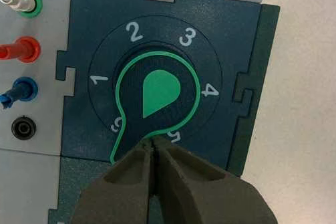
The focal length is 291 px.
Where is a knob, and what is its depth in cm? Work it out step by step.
Location: (159, 95)
Edge pixels: (116, 105), (195, 111)
Size in the image = sqrt((195 - 116)**2 + (111 - 105)**2) = 79 px
Actual size ~ 3.9 cm
Distance from the camera = focal length * actual size / size in the image = 291 * 3.9 / 79 = 14.4 cm
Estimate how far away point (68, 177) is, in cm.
17.6
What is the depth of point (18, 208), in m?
0.18
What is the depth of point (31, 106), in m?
0.16
